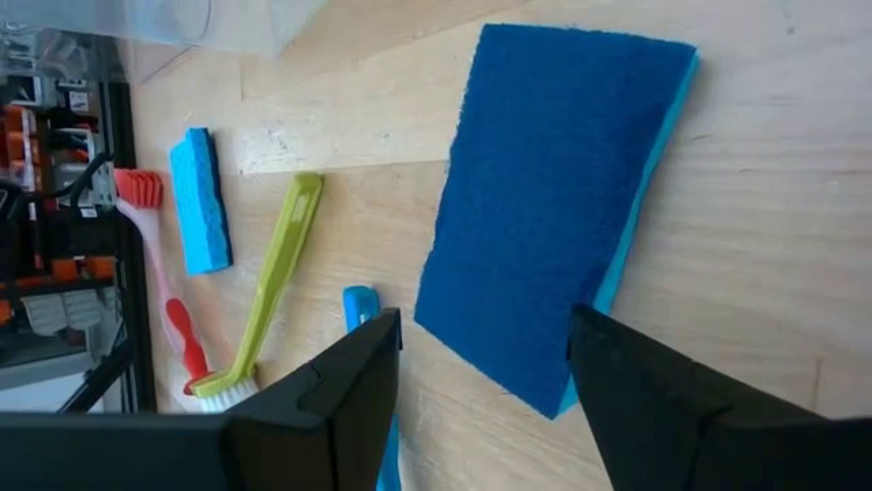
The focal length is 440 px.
Question: The blue sponge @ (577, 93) would linger in the frame longest under a pan in which direction, left or right?
Answer: Right

Question: Of the two sideways gaps around the blue sponge, is the gap to the left border the larger one?
Answer: Yes

